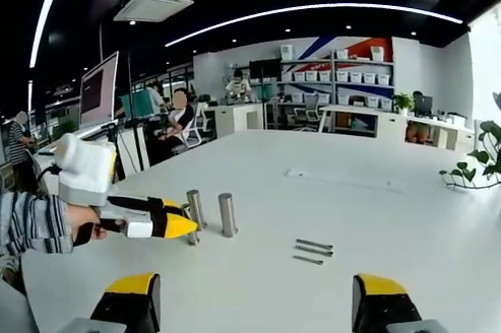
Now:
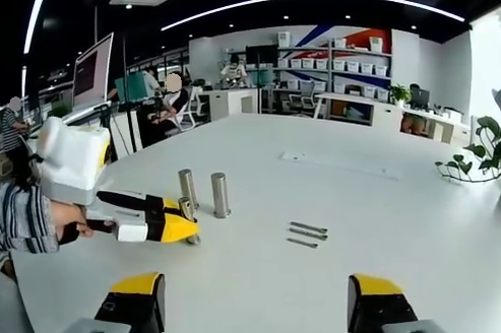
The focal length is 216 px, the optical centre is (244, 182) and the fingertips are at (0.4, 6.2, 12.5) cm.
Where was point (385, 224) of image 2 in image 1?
[390, 238]
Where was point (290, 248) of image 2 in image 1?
[296, 265]
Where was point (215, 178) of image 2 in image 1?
[223, 198]
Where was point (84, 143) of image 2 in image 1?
[99, 153]
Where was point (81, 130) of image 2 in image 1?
[92, 144]
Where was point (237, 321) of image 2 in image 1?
out of view
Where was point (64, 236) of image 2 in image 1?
[78, 237]
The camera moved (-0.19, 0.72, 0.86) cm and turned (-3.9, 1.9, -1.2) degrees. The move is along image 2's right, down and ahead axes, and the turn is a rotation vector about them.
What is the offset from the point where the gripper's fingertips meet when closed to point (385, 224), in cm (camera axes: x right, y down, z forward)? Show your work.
Match in image 1: (390, 238)
Lens distortion: too large to triangulate
Estimated depth ≈ 27.0 cm
Right of the camera ≈ 21.1 cm
Down from the camera ≈ 6.4 cm
Offset = (right, down, depth) - fingertips = (21.1, 6.4, 27.0) - (0.4, 6.2, 12.5) = (20.7, 0.2, 14.5) cm
Is that point where the fingertips would close? no
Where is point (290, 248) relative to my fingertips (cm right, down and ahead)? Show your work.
Match in image 1: (296, 265)
Lens distortion: small
Without the rotation = (296, 265) rotated by (3.9, -1.9, 1.2) degrees = (286, 249)
Disparity in x = 286 - 290 = -4 px, too small to triangulate
Estimated depth ≈ 25.0 cm
Right of the camera ≈ 5.6 cm
Down from the camera ≈ 8.0 cm
Offset = (right, down, depth) - fingertips = (5.6, 8.0, 25.0) - (0.4, 6.2, 12.5) = (5.2, 1.8, 12.5) cm
Is that point where the fingertips would close? no
